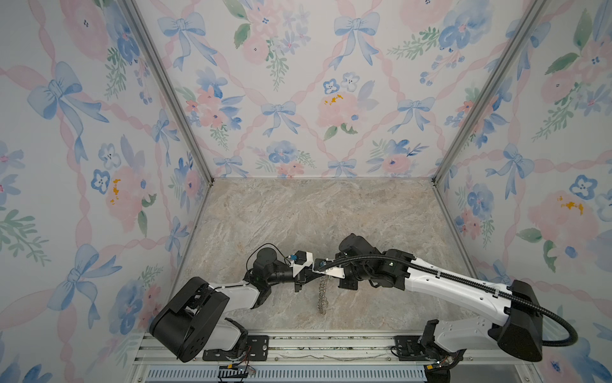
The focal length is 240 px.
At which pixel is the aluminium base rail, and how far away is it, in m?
(291, 357), 0.744 m
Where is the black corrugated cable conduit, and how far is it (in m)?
(573, 341), 0.406 m
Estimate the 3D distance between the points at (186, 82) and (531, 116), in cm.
123.1
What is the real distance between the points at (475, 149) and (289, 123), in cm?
78.6
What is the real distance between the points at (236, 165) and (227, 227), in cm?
33.4
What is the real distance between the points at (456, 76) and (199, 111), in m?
1.004
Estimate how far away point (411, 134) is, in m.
1.074
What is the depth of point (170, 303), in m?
0.462
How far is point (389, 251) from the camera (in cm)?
57.1
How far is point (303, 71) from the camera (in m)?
0.876
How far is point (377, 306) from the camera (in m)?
0.843
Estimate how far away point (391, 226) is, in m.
1.056
